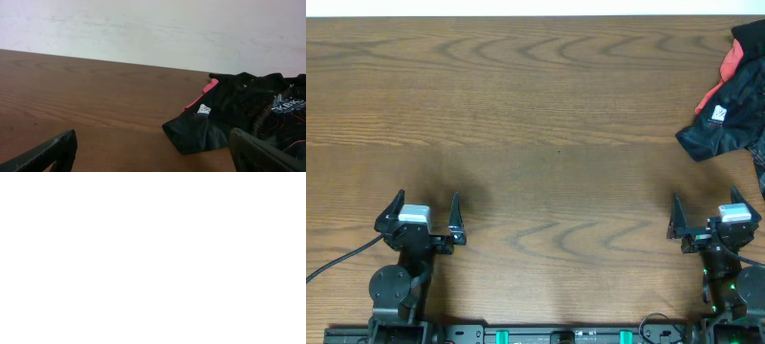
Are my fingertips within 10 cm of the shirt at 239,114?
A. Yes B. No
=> B
